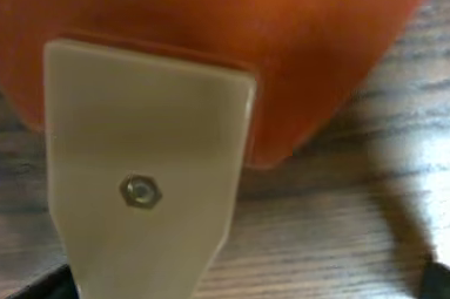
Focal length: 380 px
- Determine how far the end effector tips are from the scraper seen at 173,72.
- about 59 millimetres
